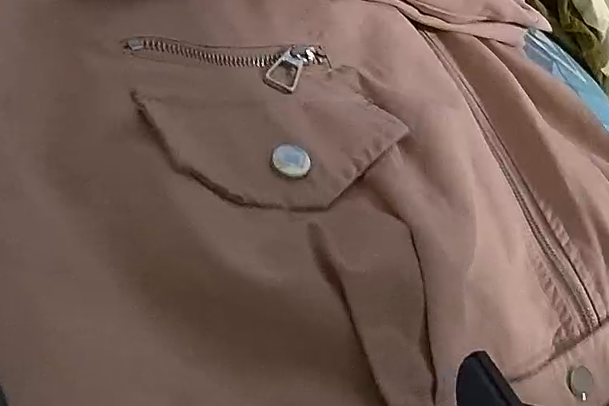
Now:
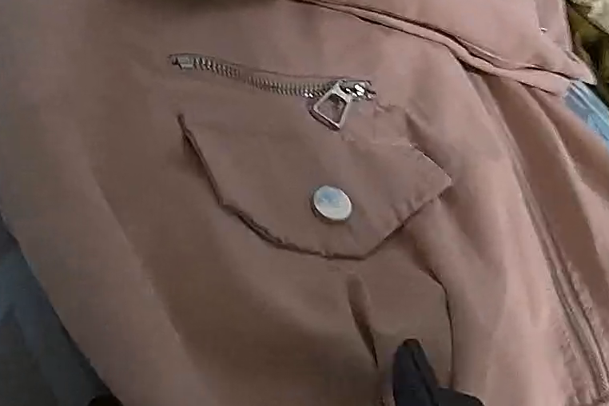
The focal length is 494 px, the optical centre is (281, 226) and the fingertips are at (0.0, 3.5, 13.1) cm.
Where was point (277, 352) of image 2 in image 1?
[243, 303]
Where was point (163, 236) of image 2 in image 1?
[122, 206]
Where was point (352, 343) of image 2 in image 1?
[318, 287]
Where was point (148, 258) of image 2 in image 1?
[107, 228]
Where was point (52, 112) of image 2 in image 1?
[11, 105]
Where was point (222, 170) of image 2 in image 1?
[178, 140]
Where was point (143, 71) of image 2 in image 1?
[96, 58]
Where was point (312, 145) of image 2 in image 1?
[266, 109]
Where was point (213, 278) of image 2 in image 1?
[174, 240]
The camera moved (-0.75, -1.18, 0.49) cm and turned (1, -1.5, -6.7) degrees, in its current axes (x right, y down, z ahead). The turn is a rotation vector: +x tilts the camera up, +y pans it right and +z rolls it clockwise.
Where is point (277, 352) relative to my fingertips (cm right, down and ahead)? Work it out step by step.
Match in image 1: (243, 303)
Lens distortion: small
With the camera's turn undone = (243, 303) rotated by (-1, 1.5, 6.7) degrees = (247, 307)
Disparity in y = 307 − 352 = -45 px
Pixels from centre = 307 − 226 = 81 px
Depth = (focal length × move down − pixels from centre × move ahead) ÷ disparity = (494 × (-1.18) − 81 × 0.49) ÷ (-45) = (-582.92 − 39.69) ÷ (-45) = -622.61 ÷ (-45) = 13.8 cm
Right of the camera = (x − centre x) × depth ÷ focal length = (277 − 281) × 13.8 ÷ 494 = -0.1 cm
Down from the camera = (y − centre y) × depth ÷ focal length = (352 − 226) × 13.8 ÷ 494 = 3.5 cm
From the fingertips = (right, down, depth) − fingertips = (-0.1, 3.5, 13.8) − (0.0, 3.5, 13.1) = (-0.1, 0.0, 0.7) cm
Between the fingers? maybe
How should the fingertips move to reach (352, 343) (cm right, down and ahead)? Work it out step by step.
Match in image 1: (318, 287)
Lens distortion: small
With the camera's turn undone = (318, 287) rotated by (-1, 1.5, 6.7) degrees = (323, 301)
Disparity in y = 301 − 343 = -42 px
Pixels from centre = 301 − 226 = 75 px
Depth = (focal length × move down − pixels from centre × move ahead) ÷ disparity = (494 × (-1.18) − 75 × 0.49) ÷ (-42) = (-582.92 − 36.75) ÷ (-42) = -619.67 ÷ (-42) = 14.8 cm
Right of the camera = (x − centre x) × depth ÷ focal length = (352 − 281) × 14.8 ÷ 494 = 2.1 cm
Down from the camera = (y − centre y) × depth ÷ focal length = (343 − 226) × 14.8 ÷ 494 = 3.5 cm
From the fingertips = (right, down, depth) − fingertips = (2.1, 3.5, 14.8) − (0.0, 3.5, 13.1) = (2.1, 0.0, 1.7) cm
Between the fingers? no
